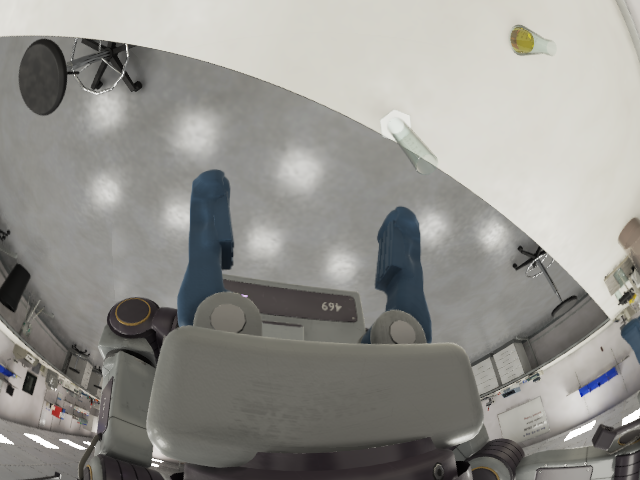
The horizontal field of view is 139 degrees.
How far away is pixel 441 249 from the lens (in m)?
2.104

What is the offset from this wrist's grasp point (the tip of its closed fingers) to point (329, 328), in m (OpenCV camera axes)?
(0.020, 0.156, 0.279)

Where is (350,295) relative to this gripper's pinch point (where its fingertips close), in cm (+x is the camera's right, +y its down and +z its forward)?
(5.9, 11.5, 33.8)

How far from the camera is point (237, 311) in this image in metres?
0.064

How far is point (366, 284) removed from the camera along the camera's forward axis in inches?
93.81

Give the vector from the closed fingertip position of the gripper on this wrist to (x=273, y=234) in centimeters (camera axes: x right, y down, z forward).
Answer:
(-33.2, -2.4, 177.4)

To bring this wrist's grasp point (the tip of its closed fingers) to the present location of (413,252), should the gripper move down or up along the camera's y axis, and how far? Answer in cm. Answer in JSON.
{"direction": "down", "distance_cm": 2.1}

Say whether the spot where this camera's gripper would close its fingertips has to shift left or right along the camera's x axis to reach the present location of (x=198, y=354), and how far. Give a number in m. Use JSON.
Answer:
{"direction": "left", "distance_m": 0.017}

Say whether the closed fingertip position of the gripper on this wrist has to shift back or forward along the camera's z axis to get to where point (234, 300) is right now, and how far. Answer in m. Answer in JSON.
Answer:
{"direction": "back", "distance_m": 0.055}

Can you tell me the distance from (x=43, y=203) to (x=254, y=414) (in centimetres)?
293.6

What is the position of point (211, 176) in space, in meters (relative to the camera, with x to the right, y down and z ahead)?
(-0.043, -0.025, 0.097)

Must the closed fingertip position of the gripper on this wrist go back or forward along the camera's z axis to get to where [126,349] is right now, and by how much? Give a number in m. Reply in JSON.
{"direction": "forward", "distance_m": 0.139}

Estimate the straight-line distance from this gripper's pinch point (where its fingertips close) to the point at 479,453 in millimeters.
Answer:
384

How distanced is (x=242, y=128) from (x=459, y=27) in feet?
4.042

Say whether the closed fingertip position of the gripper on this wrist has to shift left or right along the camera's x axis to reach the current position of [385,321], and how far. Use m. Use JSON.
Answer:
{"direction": "right", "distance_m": 0.025}

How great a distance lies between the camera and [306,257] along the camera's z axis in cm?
208.4

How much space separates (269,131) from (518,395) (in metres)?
6.767

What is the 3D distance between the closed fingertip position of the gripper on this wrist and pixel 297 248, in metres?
1.895

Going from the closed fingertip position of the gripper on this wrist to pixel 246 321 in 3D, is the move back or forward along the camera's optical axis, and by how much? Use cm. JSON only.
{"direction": "back", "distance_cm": 5.8}

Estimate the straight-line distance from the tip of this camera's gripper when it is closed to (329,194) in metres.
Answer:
1.581
